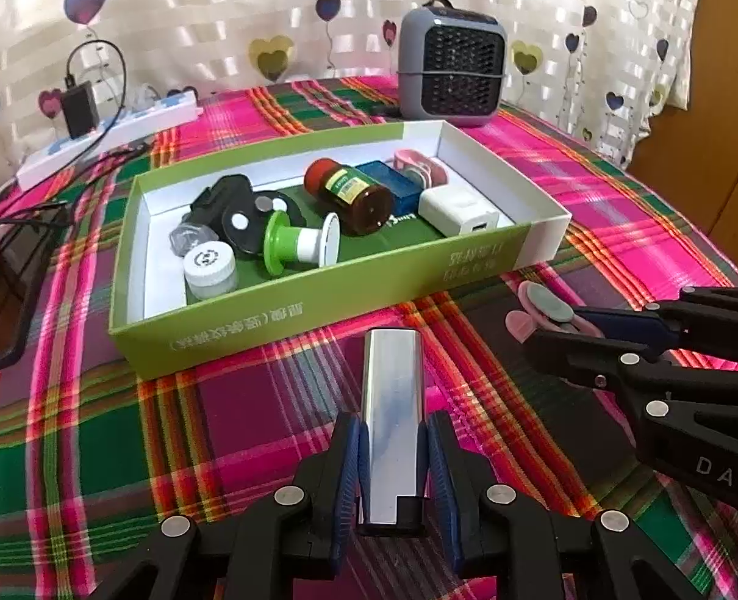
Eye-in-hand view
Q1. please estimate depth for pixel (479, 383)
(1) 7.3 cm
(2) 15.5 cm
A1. (2) 15.5 cm

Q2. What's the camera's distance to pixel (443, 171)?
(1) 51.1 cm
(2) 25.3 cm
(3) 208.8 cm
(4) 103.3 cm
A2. (2) 25.3 cm

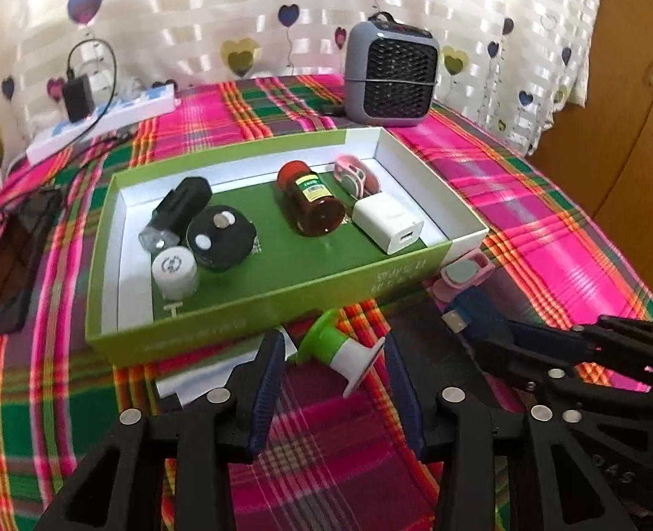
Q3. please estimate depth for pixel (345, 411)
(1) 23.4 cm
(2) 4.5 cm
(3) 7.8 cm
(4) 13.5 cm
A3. (4) 13.5 cm

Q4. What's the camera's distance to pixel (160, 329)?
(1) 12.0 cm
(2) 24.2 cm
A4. (1) 12.0 cm

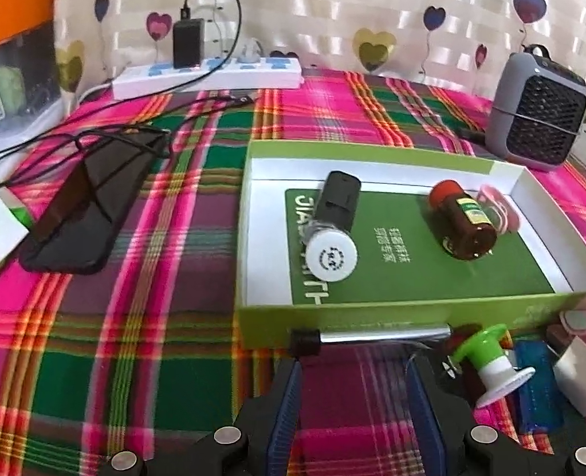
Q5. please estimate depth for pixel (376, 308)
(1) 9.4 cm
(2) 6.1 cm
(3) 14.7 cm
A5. (3) 14.7 cm

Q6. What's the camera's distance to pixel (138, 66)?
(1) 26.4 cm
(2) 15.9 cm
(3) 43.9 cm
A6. (3) 43.9 cm

